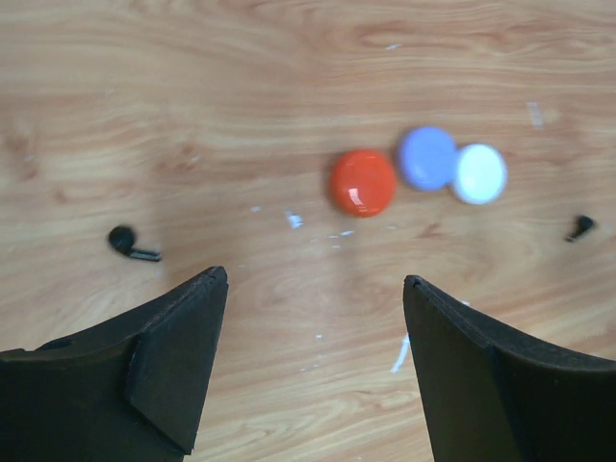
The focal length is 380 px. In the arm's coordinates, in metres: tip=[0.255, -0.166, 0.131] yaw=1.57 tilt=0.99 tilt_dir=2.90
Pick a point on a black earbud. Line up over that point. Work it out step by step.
Black earbud: at (122, 238)
Going straight down, the gripper lands at: (256, 272)
Gap right in the image ~ -0.084 m
Gap up in the image ~ 0.019 m
Image right, in the arm's axes = (cos(yaw), sin(yaw)) = (cos(1.57), sin(1.57)) = (0.001, 1.000)
Image up, in the arm's axes = (-sin(yaw), cos(yaw)) = (-1.000, 0.001)
Move = gap right * image right + gap up * image up = -0.084 * (0.001, 1.000) + 0.019 * (-1.000, 0.001) = (-0.019, -0.084) m
Goal = tip + move = (0.255, -0.166) + (-0.019, -0.084) = (0.236, -0.250) m
Length of the move = sqrt((-0.019)**2 + (-0.084)**2) = 0.086 m
Already lined up (within 0.02 m)? 0.086 >= 0.02, so no
